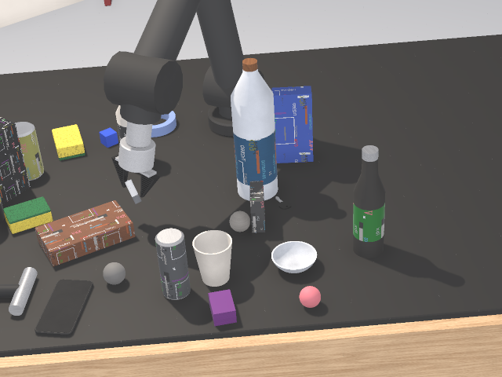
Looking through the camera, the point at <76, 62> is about 4.12 m away.
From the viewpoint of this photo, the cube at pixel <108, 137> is 2.17 m away.
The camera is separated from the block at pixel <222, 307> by 1.65 m.
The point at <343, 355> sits 1.29 m from the camera.
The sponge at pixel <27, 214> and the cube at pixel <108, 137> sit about 0.33 m from each other.
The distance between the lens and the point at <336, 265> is 1.78 m.
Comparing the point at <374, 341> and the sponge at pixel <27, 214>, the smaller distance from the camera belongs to the point at <374, 341>.
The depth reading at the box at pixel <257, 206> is 1.84 m.
